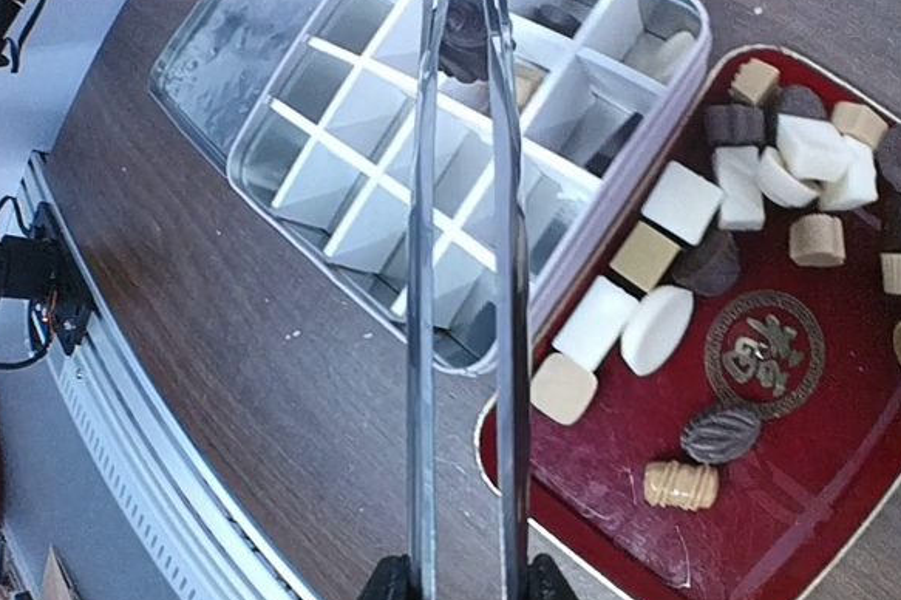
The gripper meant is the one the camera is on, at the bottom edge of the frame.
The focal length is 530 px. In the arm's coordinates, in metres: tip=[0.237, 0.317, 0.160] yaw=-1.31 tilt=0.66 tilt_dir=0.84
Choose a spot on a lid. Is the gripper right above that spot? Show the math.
Lid: at (251, 25)
Where the gripper would land: (593, 453)
Gap right in the picture ≈ -0.227 m
Gap up in the picture ≈ 0.292 m
Picture right, in the arm's axes = (cos(yaw), sin(yaw)) = (cos(-1.31), sin(-1.31)) = (0.258, -0.966)
Picture up, in the arm's axes = (-sin(yaw), cos(yaw)) = (0.966, 0.258)
Move = gap right × picture right + gap up × picture up = -0.227 × (0.258, -0.966) + 0.292 × (0.966, 0.258) = (0.224, 0.295) m
Goal = tip + move = (0.237, 0.317) + (0.224, 0.295) = (0.461, 0.612) m
Length of the move = √(0.224² + 0.295²) = 0.370 m
Lined up (within 0.02 m)? 0.370 ≥ 0.02, so no
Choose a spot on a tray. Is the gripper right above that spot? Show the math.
Tray: at (822, 463)
Where the gripper would land: (593, 453)
Gap right in the picture ≈ 0.106 m
Gap up in the picture ≈ -0.009 m
Picture right, in the arm's axes = (cos(yaw), sin(yaw)) = (cos(-1.31), sin(-1.31)) = (0.258, -0.966)
Picture up, in the arm's axes = (-sin(yaw), cos(yaw)) = (0.966, 0.258)
Move = gap right × picture right + gap up × picture up = 0.106 × (0.258, -0.966) + (-0.009) × (0.966, 0.258) = (0.019, -0.105) m
Goal = tip + move = (0.237, 0.317) + (0.019, -0.105) = (0.256, 0.212) m
Length of the move = √(0.019² + (-0.105)²) = 0.107 m
Lined up (within 0.02 m)? 0.107 ≥ 0.02, so no
